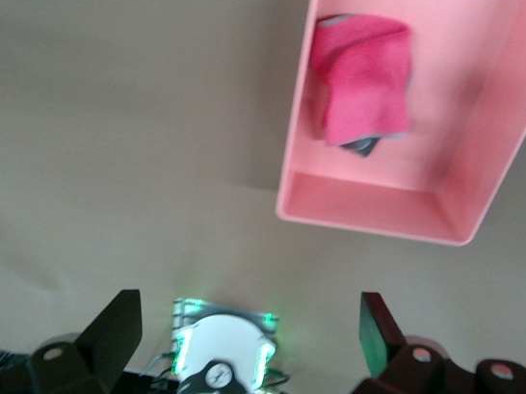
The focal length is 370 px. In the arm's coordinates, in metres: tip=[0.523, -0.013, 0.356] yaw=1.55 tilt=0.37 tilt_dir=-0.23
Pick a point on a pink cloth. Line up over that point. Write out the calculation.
Pink cloth: pixel (359, 57)
Where the gripper would land: (289, 83)
Error right in the image ≈ 0.079 m
Error up in the image ≈ 0.042 m
Image right, in the arm's axes = (cos(yaw), sin(yaw)) = (cos(1.55), sin(1.55)) = (0.021, 1.000)
Image up, in the arm's axes = (-sin(yaw), cos(yaw)) = (-1.000, 0.021)
Move = error right × image right + error up × image up = 0.079 × (0.021, 1.000) + 0.042 × (-1.000, 0.021) = (-0.040, 0.080) m
Target = tip + move = (0.523, -0.013) + (-0.040, 0.080) = (0.483, 0.067) m
Length of the move = √((-0.040)² + 0.080²) = 0.089 m
Already lined up (within 0.02 m)? 0.089 ≥ 0.02, so no
